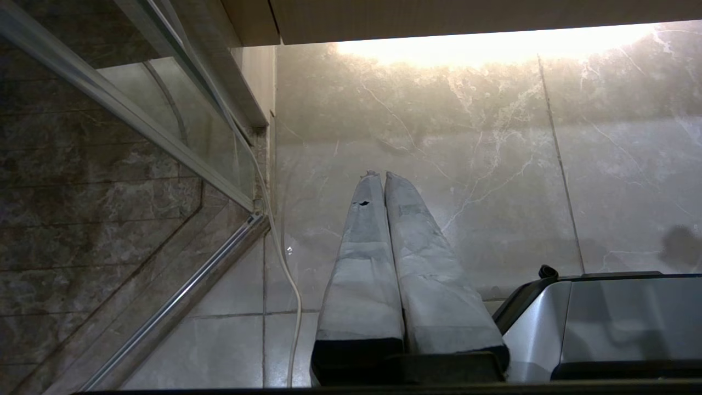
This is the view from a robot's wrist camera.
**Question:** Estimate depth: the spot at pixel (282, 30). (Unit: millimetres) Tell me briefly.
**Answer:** Roughly 503 millimetres from the viewpoint.

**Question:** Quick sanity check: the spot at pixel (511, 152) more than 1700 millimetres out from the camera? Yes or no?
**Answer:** No

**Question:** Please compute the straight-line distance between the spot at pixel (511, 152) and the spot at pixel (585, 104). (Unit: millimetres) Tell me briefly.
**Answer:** ~192 millimetres

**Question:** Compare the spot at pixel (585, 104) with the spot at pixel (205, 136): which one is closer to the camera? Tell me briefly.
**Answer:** The spot at pixel (205, 136), by the look of it.

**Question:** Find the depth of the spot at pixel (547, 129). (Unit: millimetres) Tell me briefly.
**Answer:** Its depth is about 713 millimetres.

